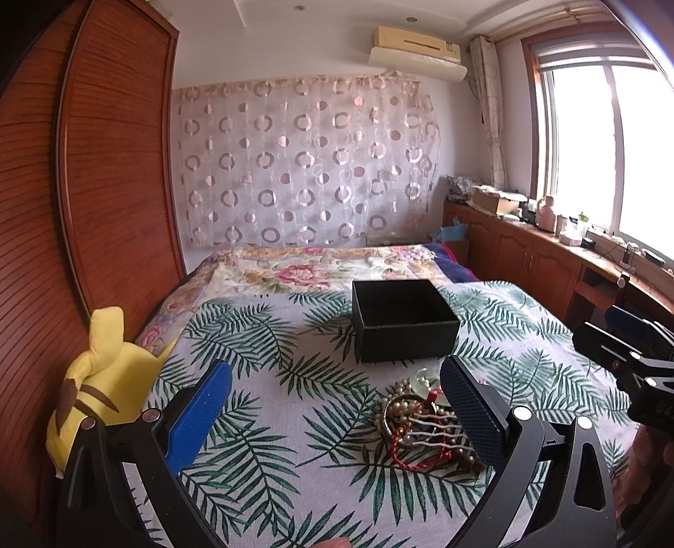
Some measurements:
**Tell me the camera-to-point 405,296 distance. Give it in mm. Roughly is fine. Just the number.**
408

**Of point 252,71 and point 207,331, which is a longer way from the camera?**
point 252,71

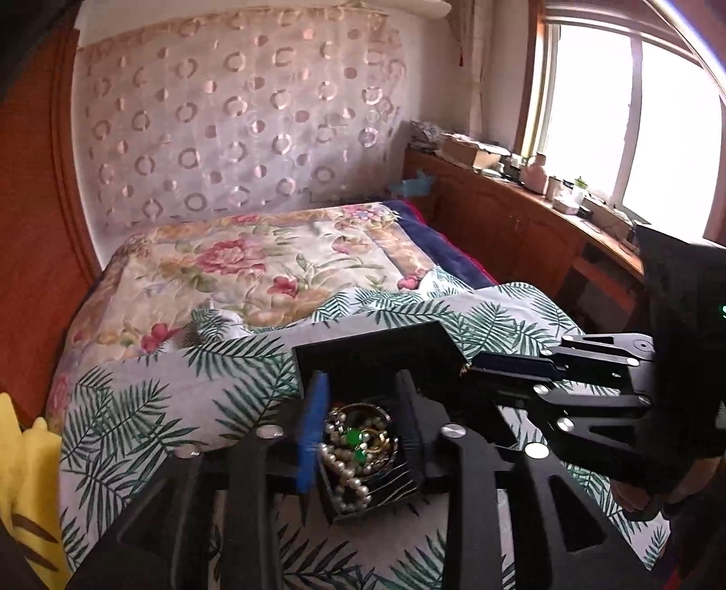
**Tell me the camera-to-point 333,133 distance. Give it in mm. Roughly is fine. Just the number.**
1657

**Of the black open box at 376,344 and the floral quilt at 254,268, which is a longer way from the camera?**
floral quilt

